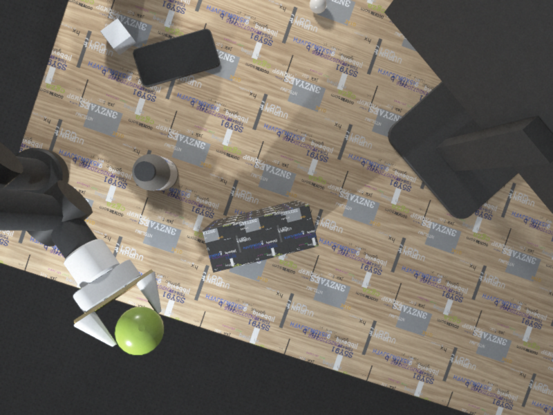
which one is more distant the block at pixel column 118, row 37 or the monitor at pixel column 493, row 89 block
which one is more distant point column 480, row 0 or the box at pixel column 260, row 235 box at pixel column 260, row 235
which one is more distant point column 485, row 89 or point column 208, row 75 point column 208, row 75
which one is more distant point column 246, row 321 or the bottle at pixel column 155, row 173 point column 246, row 321
